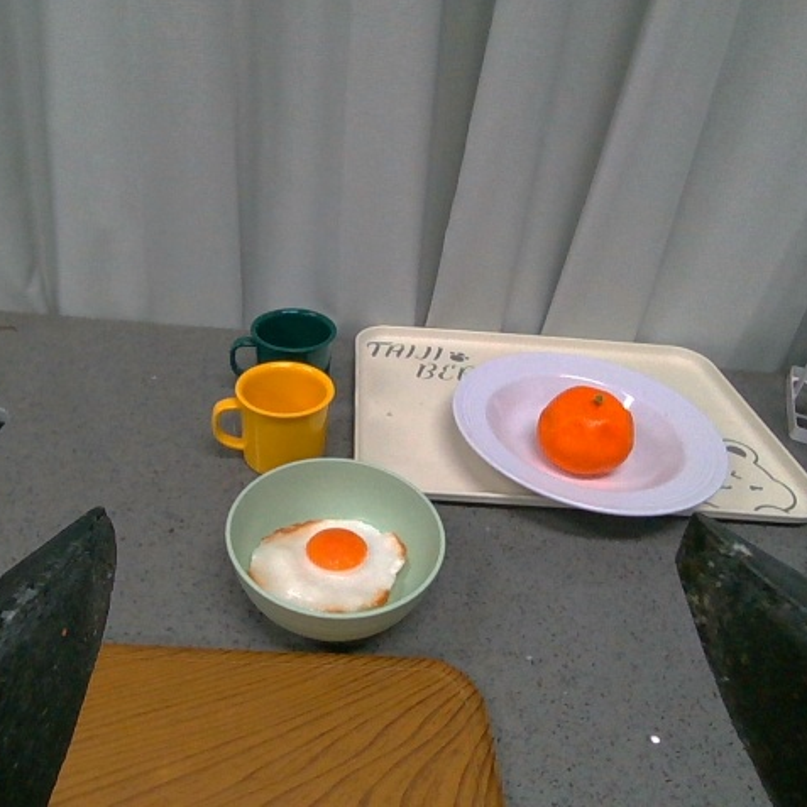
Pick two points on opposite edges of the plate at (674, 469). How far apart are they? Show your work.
Real size ≈ 22.3 cm
Edge pixels: (461, 385), (721, 483)
Apparent size = √((721 - 461)² + (483 - 385)²) = 278 px
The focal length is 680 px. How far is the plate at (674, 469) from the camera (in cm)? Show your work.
Depth = focal length × real size / apparent size = 680 × 22.3 / 278 = 54.5 cm
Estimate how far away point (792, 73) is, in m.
0.566
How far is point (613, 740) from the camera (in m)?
0.365
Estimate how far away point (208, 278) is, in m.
0.715
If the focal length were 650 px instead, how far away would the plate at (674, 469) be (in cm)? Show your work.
Depth = focal length × real size / apparent size = 650 × 22.3 / 278 = 52.1 cm
